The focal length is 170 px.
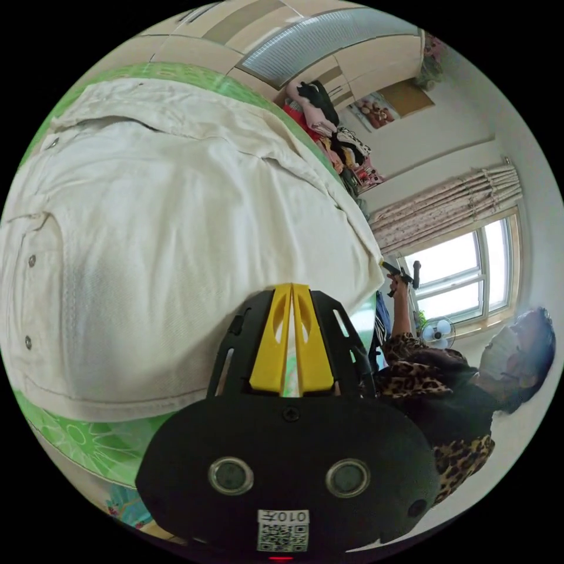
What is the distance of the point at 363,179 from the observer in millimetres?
1820

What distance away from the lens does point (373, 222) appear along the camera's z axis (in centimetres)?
194.2

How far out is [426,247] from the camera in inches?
73.55

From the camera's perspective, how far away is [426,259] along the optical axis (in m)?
2.192

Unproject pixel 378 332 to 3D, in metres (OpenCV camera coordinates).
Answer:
(0.818, 0.383, 1.253)

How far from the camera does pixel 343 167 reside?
59.97 inches

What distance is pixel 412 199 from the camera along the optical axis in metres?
1.539

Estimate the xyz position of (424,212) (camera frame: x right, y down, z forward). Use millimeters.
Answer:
(1747, -921, 1466)

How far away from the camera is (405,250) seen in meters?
2.050

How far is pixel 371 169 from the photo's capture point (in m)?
1.713

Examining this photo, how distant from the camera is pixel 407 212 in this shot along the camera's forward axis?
1.618 meters
